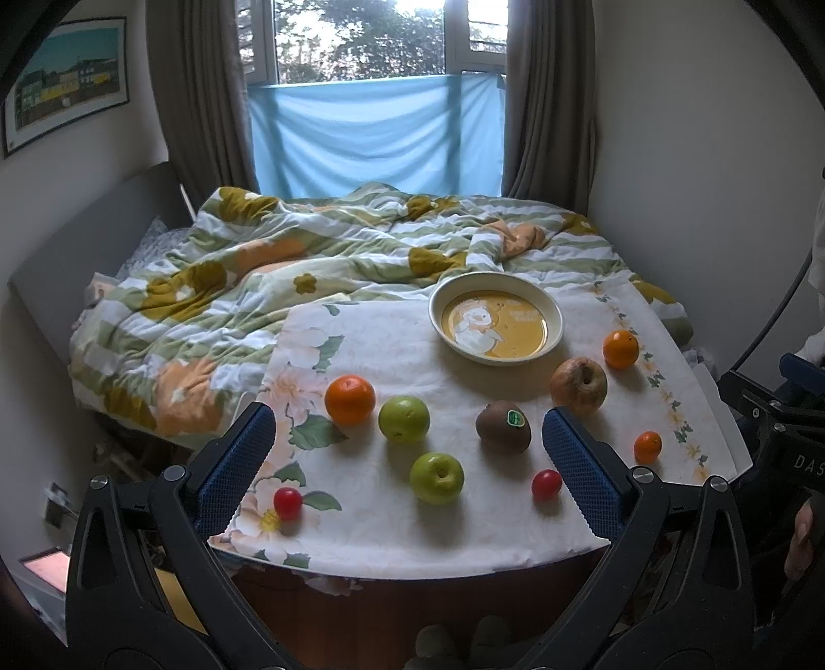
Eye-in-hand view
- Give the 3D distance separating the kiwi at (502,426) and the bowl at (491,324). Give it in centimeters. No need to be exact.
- 20 cm.
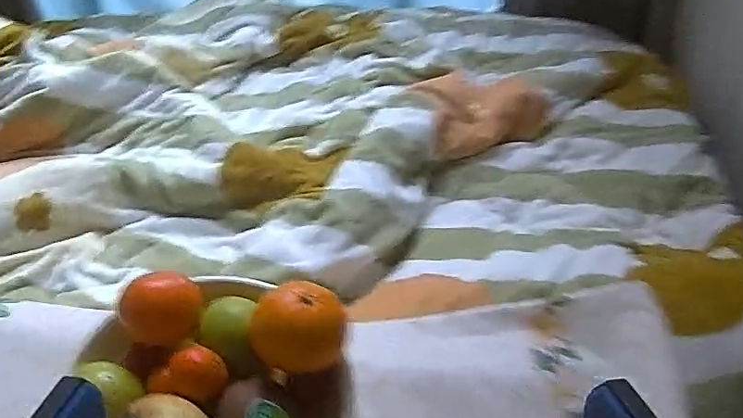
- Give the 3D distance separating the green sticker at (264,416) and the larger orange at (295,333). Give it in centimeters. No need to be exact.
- 5 cm.
